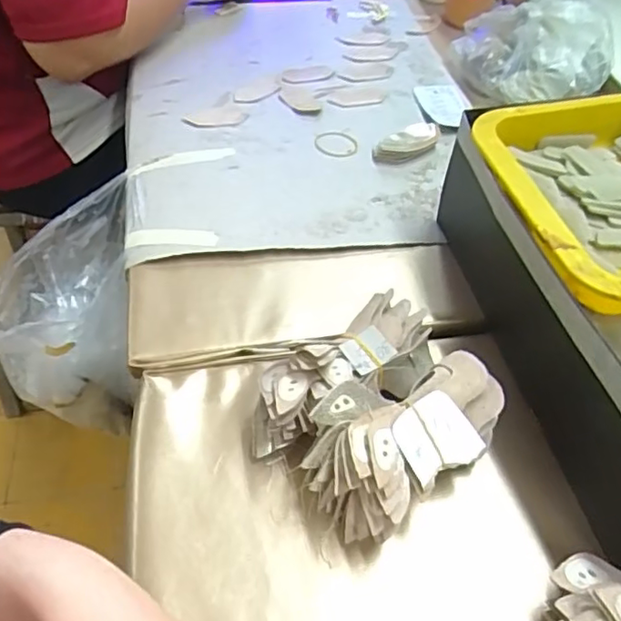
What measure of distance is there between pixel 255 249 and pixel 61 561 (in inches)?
12.20

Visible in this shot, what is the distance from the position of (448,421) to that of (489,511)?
0.09 metres

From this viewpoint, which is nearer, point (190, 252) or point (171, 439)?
point (171, 439)

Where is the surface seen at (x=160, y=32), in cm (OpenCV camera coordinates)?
(-18.3, -34.0, 74.2)

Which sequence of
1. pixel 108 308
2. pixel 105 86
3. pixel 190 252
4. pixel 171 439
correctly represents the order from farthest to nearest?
pixel 105 86 → pixel 108 308 → pixel 190 252 → pixel 171 439

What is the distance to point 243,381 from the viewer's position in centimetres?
45.8

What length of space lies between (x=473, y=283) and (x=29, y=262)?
431 mm

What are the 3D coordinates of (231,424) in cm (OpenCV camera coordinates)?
(-5.6, 8.1, 43.2)

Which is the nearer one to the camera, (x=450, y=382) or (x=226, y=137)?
(x=450, y=382)

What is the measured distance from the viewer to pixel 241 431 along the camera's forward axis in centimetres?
42.8

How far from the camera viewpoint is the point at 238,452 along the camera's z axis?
0.42 metres

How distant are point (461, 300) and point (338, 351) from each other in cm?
14.2

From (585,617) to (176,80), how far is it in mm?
652

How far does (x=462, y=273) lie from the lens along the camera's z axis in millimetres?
522

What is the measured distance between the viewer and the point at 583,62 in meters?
0.66

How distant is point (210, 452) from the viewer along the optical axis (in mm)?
417

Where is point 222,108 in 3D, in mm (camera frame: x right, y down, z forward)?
(-97, -224, 674)

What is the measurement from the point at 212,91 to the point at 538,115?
38.0 cm

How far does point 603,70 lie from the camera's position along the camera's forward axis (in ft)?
2.21

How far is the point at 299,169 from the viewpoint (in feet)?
1.97

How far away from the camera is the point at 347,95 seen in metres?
0.69

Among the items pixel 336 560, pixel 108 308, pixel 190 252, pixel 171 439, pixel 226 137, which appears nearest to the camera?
pixel 336 560

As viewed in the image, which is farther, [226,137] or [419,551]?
[226,137]
